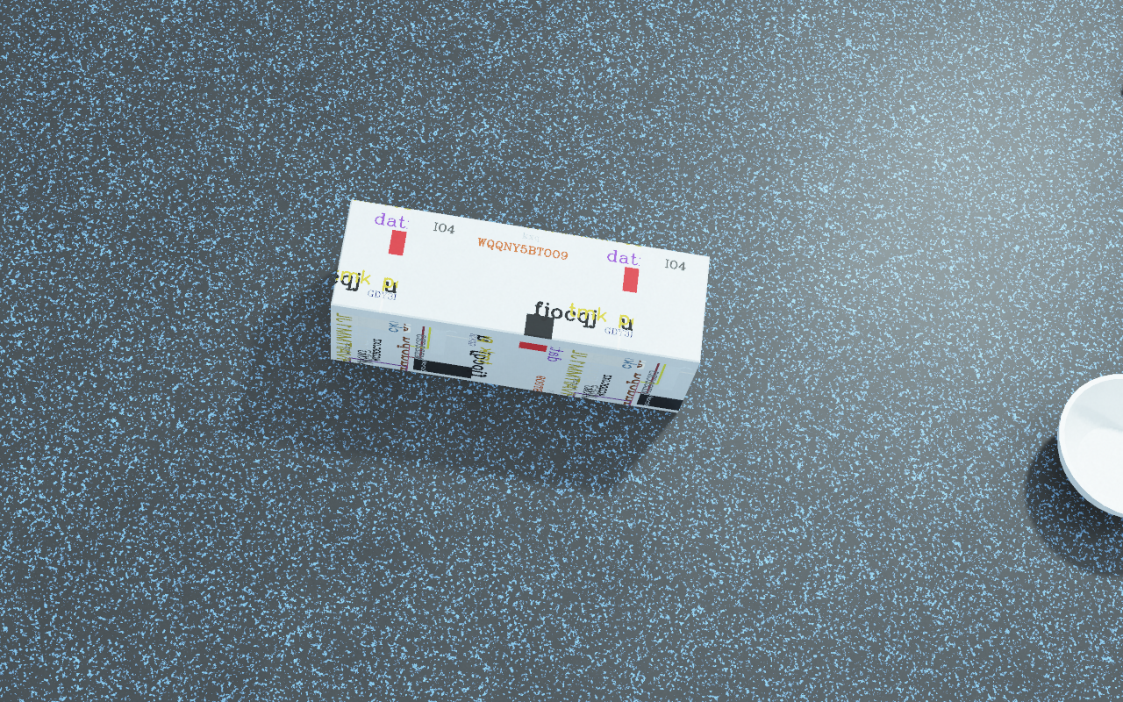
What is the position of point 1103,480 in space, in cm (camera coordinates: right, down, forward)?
(31.3, 7.5, 103.9)

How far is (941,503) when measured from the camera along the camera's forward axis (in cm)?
102.5

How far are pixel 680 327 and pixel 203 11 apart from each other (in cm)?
37.1

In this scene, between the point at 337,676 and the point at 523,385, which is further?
the point at 523,385

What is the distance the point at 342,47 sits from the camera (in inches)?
43.61

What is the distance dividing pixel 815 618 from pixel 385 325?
0.285m

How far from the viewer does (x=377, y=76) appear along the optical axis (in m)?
1.102

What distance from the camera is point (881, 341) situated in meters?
1.065

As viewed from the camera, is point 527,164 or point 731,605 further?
point 527,164

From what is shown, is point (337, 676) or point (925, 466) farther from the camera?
point (925, 466)

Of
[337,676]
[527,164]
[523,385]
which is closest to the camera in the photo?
[337,676]

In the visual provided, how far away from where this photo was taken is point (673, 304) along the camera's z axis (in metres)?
0.979

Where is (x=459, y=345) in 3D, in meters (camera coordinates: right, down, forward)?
(-0.056, -0.003, 0.982)

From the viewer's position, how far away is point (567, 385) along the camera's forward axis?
1013mm

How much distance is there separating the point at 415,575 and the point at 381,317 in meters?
0.141

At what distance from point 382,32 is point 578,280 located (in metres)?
0.242

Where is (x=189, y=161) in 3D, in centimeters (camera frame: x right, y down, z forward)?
(-22.0, -11.2, 106.2)

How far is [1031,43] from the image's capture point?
1171 mm

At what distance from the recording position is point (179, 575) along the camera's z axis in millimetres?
956

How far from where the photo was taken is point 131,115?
107.0 cm

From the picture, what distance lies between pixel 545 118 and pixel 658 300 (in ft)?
0.594

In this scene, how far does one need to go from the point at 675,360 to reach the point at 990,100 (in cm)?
32.4

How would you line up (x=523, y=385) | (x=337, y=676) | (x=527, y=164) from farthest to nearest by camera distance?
(x=527, y=164) → (x=523, y=385) → (x=337, y=676)
